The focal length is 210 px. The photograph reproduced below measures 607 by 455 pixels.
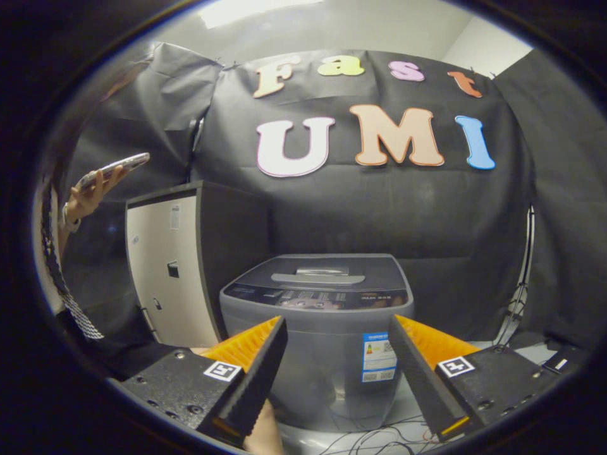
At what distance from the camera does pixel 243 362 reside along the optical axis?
0.278ft

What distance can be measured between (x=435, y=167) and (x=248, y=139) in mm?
499

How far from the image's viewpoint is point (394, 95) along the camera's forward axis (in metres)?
0.44

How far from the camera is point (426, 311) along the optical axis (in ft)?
1.32

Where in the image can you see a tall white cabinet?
(167, 271)

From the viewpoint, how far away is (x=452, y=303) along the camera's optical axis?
0.39 metres

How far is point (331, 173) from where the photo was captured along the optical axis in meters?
0.47

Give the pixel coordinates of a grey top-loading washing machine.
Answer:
(317, 329)

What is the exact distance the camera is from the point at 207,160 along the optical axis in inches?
21.11

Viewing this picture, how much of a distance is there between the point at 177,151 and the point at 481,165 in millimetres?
901

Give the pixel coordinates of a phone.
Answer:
(130,163)

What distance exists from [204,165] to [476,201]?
755mm

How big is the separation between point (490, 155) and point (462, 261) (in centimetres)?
37.1

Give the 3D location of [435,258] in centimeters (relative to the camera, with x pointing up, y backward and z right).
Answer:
(-8.3, -40.7, 30.4)

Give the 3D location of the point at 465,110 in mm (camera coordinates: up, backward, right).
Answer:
(440, -396, 475)

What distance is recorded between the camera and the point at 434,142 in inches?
16.42

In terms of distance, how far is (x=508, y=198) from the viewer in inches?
14.13
